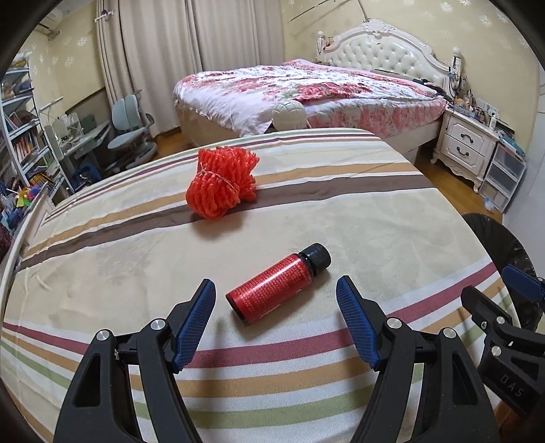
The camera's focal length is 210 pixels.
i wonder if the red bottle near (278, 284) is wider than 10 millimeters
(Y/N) Y
